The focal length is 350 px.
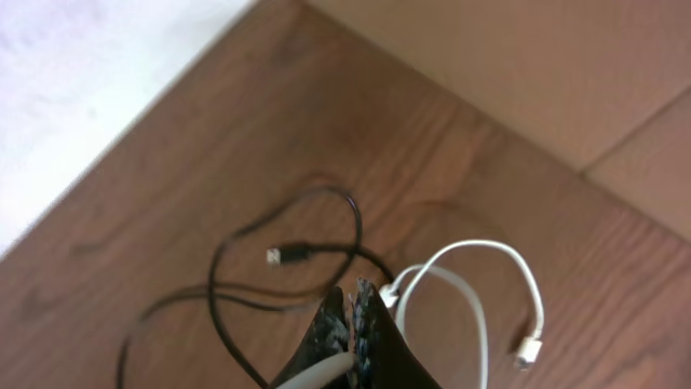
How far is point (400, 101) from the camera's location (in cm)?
36.0

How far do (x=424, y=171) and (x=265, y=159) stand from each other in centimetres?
16.5

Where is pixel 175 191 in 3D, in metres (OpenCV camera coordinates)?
(-0.182, -0.001, 0.381)

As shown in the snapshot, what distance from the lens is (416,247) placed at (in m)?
0.316

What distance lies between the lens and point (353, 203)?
13.30 inches

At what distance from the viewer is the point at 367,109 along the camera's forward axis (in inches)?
14.36

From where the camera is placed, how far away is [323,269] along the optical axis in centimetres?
32.6

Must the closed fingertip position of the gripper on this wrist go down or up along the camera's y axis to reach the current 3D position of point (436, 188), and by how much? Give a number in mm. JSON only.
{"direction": "up", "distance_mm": 39}

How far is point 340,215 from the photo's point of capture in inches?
13.31

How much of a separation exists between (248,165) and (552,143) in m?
0.294

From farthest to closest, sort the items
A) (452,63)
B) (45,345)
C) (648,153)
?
(45,345) → (452,63) → (648,153)

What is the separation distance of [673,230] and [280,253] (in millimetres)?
333

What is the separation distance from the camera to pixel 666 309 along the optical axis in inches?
10.49

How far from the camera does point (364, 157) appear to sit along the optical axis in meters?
0.350

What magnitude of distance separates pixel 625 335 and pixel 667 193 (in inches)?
4.45

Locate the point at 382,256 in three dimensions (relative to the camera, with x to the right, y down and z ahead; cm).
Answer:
(3.7, 5.8, 31.9)

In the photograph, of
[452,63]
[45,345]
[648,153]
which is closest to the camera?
[648,153]

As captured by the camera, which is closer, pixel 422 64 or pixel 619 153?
pixel 619 153

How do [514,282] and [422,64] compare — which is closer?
[514,282]

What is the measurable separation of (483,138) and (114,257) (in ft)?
1.306

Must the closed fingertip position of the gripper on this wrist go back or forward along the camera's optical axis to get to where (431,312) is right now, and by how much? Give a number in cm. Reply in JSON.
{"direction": "forward", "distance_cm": 20.3}

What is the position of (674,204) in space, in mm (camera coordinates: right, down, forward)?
(257, 9, 269)

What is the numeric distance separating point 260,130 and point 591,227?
0.327 m

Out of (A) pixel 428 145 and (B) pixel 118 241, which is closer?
(A) pixel 428 145

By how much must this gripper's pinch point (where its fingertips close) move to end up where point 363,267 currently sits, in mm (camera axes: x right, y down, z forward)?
(19, 33, 225)

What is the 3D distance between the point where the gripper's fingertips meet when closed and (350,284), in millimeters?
227

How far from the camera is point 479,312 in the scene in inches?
11.42
